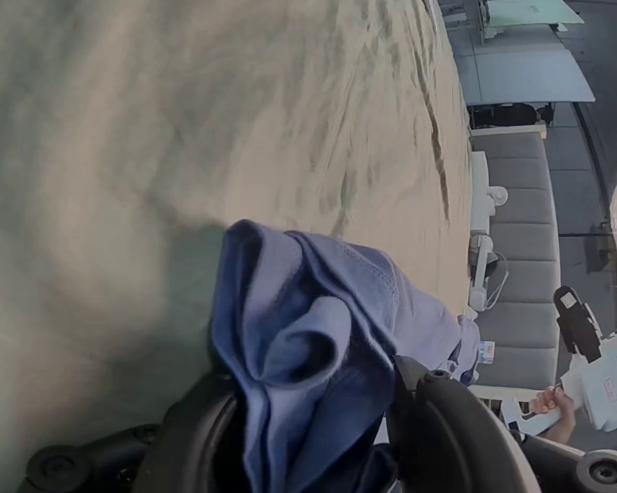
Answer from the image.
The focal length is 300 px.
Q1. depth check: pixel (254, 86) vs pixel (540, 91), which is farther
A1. pixel (540, 91)

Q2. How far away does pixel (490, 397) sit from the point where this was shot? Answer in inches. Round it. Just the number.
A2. 31

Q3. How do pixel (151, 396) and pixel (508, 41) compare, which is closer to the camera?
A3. pixel (151, 396)

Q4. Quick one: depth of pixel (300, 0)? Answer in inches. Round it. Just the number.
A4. 5

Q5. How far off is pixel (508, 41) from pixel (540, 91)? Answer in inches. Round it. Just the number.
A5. 49

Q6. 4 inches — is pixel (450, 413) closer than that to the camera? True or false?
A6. True

